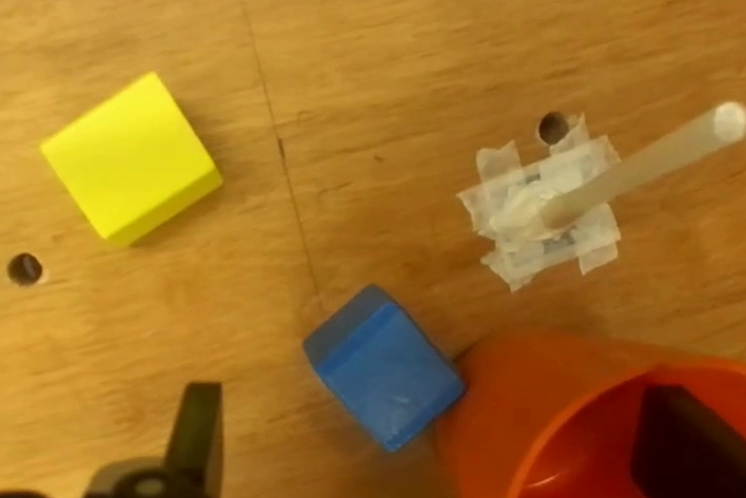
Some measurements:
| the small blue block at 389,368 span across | 2.8 cm |
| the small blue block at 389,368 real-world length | 4.0 cm |
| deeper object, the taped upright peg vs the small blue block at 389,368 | The small blue block |
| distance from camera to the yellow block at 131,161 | 19.0 cm |
